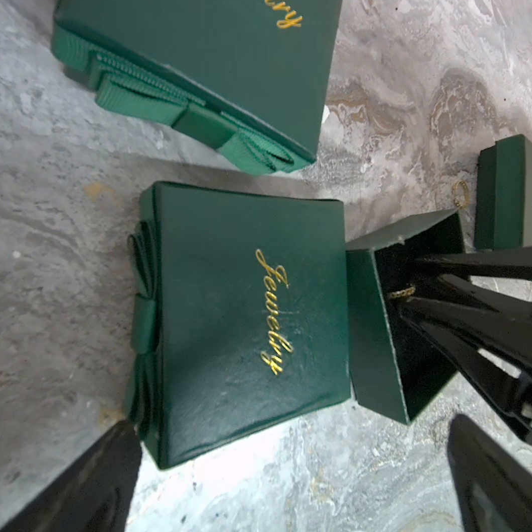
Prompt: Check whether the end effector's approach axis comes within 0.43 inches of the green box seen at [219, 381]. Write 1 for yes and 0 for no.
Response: 0

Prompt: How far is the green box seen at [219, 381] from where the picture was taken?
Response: 4.5 inches.

